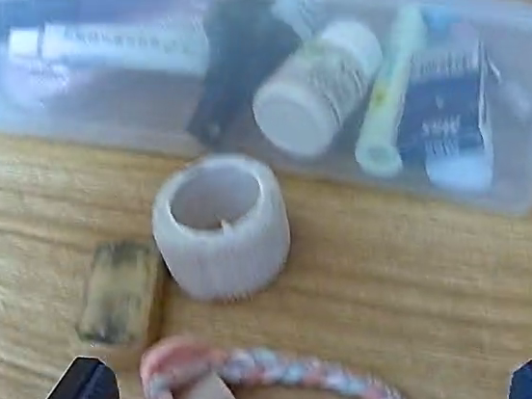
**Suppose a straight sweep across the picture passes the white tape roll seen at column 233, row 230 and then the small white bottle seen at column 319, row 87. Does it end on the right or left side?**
Right.

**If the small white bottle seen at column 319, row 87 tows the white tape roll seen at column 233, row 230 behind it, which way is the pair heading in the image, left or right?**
Right.

